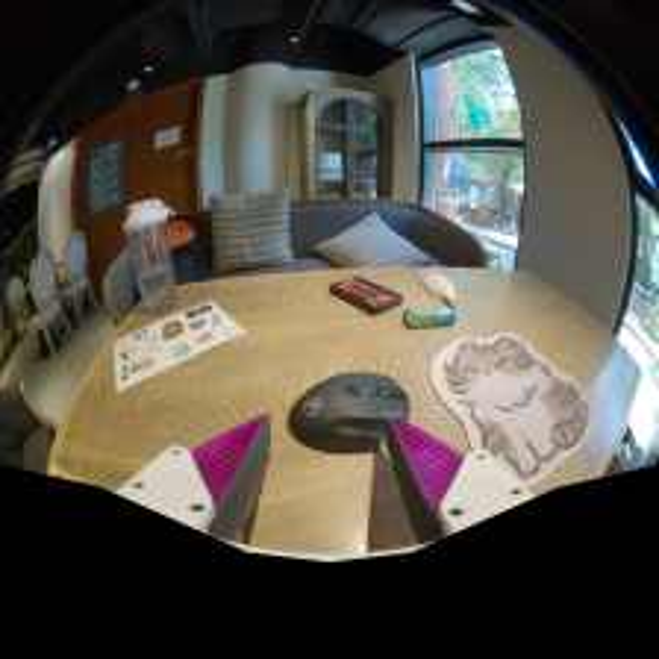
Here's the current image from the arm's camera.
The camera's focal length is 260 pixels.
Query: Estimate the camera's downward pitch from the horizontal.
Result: 32°
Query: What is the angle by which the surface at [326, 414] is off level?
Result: 32°
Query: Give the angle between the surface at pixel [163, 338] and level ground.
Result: 1°
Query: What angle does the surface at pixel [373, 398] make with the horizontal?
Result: 14°
